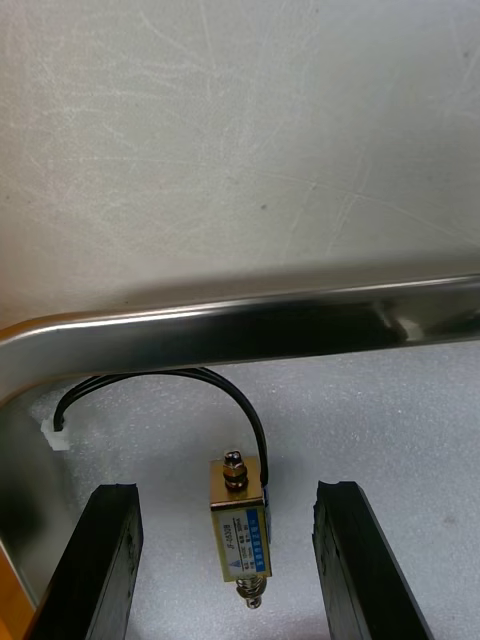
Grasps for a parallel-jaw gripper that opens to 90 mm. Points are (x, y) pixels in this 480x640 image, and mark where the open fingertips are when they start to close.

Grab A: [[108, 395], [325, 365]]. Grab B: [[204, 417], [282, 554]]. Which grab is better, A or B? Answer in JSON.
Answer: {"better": "B", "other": "misses"}

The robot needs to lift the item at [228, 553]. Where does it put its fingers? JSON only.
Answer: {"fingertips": [[177, 497], [307, 488]]}

